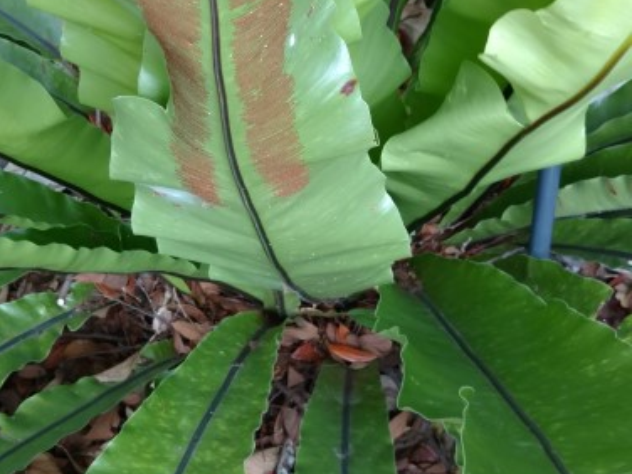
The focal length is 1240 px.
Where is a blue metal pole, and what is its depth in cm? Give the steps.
Position in the image: (543, 212)
Endpoints: (538, 256), (550, 168)
Span in pixels = √((550 − 538)² + (256 − 168)²) = 89 px
Real span ≈ 7.7 cm
Distance from the camera = focal length × real span ÷ span in pixels = 1240 × 7.7 ÷ 89 = 107.3 cm
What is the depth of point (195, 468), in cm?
103.5
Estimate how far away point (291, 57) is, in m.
0.807
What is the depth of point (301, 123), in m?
0.853
